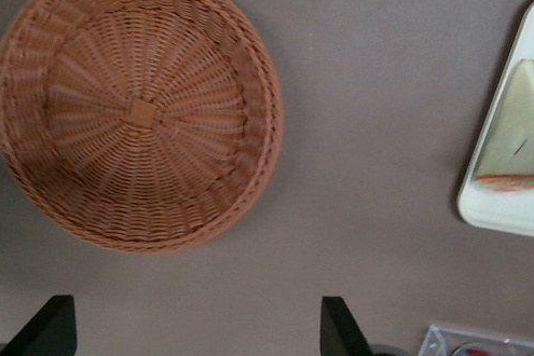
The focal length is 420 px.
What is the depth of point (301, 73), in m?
0.456
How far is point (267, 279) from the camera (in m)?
0.531
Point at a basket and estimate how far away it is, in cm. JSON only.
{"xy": [137, 104], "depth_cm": 45.7}
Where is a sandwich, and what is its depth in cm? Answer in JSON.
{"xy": [528, 154], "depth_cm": 44.2}
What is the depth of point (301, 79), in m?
0.458
